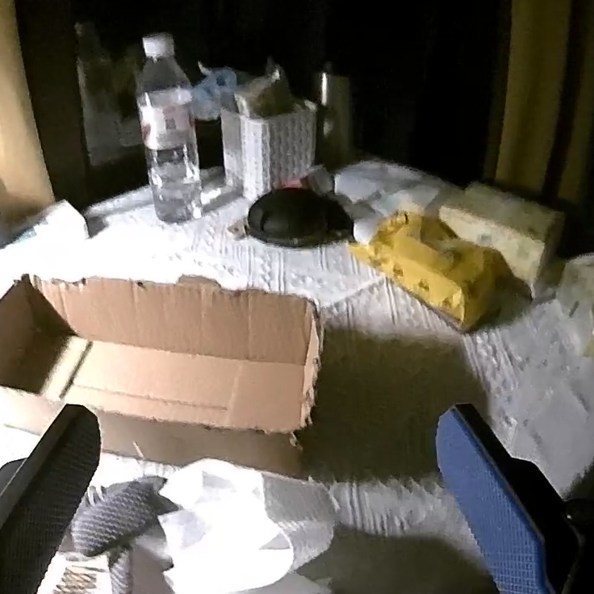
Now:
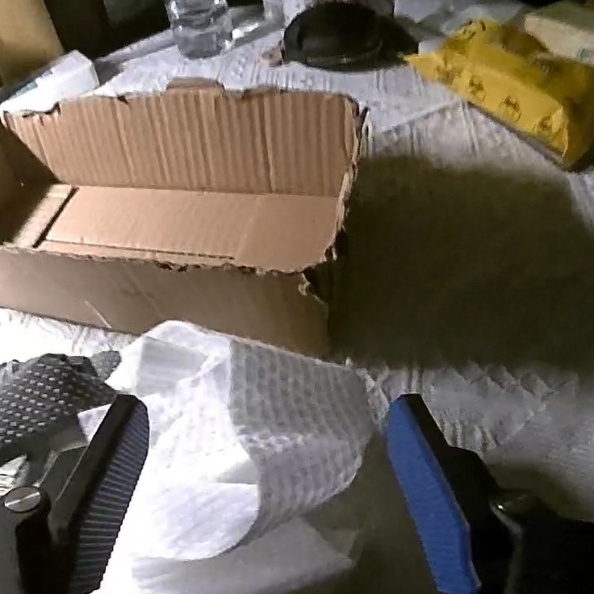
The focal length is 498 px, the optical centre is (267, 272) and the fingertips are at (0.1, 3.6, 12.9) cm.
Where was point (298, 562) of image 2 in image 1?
[301, 593]
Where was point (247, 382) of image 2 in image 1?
[272, 497]
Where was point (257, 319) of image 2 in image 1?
[256, 454]
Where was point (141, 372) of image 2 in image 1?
[202, 492]
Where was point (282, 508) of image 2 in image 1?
[299, 561]
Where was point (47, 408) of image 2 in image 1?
[138, 516]
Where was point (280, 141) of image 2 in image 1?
[259, 326]
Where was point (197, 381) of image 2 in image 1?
[239, 496]
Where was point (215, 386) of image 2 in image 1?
[255, 499]
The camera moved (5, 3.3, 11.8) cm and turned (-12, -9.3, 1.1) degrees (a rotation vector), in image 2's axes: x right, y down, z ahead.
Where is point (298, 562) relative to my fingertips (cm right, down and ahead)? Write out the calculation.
Match in image 1: (301, 593)
Lens distortion: too large to triangulate
Depth ≈ 13.0 cm
Right of the camera ≈ 0.9 cm
Down from the camera ≈ 8.7 cm
Offset = (right, down, depth) − fingertips = (0.9, 8.7, 13.0) − (0.1, 3.6, 12.9) = (0.8, 5.1, 0.1) cm
Would closing now pinch that exact spot? no
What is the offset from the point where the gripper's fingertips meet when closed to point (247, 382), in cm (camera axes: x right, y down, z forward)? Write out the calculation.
Match in image 1: (272, 497)
Lens distortion: noticeable, but triangulation still works here
Corrected for the turn = (272, 497) rotated by (12, 9.3, -1.1) degrees = (354, 382)
Disparity in x = 354 − 247 = 107 px
Pixels from centre = 354 − 267 = 87 px
Depth = (focal length × move right − pixels from centre × move ahead) / disparity = (498 × 5 − 87 × 11.8) / 107 = (2490 − 1026.6) / 107 = 1463.4 / 107 = 13.7 cm
Right of the camera = (x − centre x) × depth / focal length = (247 − 267) × 13.7 / 498 = -0.6 cm
Down from the camera = (y − centre y) × depth / focal length = (382 − 272) × 13.7 / 498 = 3.0 cm
Offset = (right, down, depth) − fingertips = (-0.6, 3.0, 13.7) − (0.1, 3.6, 12.9) = (-0.7, -0.6, 0.8) cm
Would closing now pinch that exact spot? maybe
